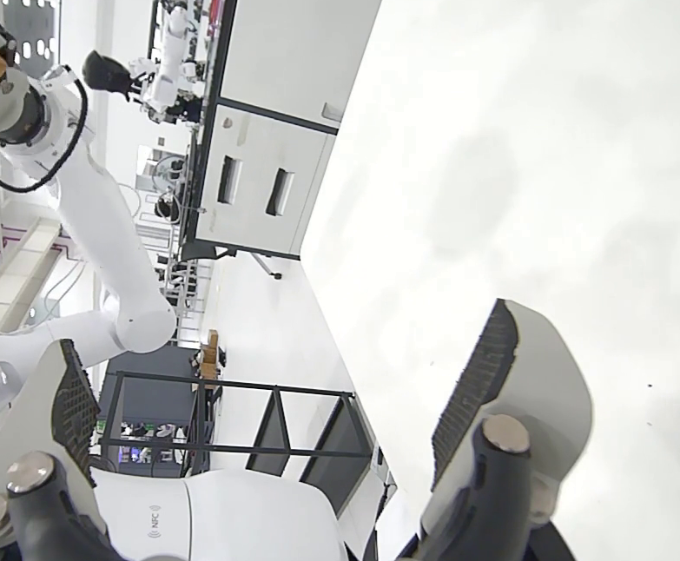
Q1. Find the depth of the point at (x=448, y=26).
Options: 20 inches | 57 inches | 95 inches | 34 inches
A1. 20 inches

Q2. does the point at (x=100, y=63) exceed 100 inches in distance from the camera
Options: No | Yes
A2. No

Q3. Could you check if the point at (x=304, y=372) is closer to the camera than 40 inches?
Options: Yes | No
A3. No

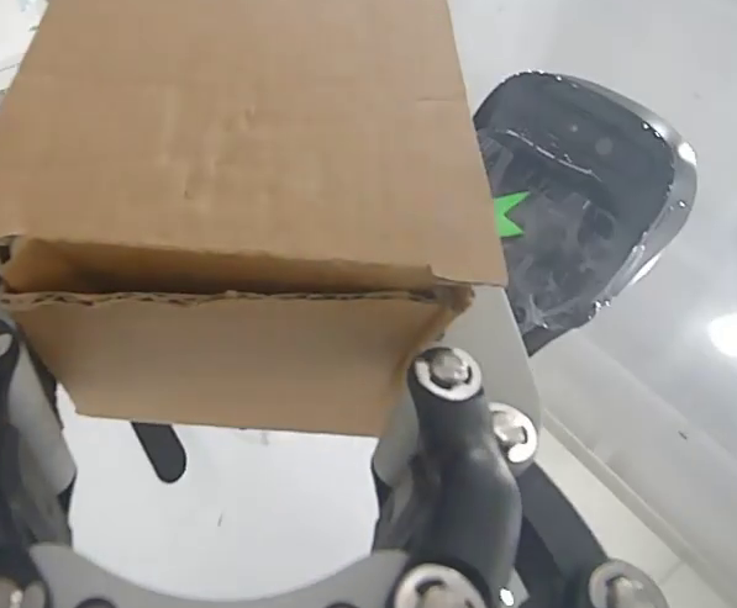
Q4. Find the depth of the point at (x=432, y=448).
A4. 4 inches.

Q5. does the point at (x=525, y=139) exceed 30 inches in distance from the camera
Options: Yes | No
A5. No

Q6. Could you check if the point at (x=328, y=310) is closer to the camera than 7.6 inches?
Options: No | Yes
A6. Yes

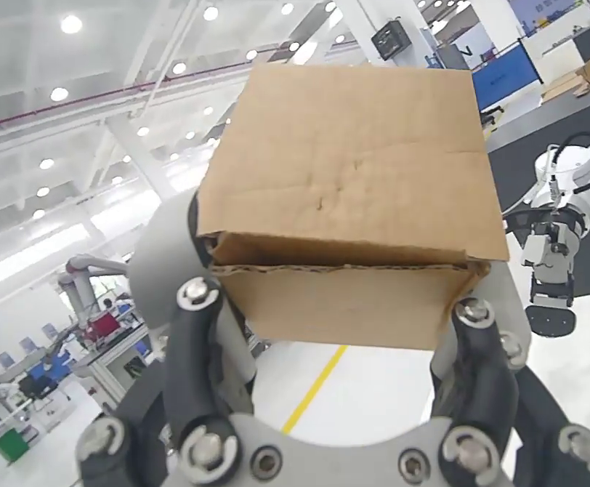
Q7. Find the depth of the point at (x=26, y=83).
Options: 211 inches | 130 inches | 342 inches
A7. 211 inches

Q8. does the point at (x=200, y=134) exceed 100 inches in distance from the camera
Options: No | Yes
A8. Yes

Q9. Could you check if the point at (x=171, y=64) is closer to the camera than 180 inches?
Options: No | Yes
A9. No

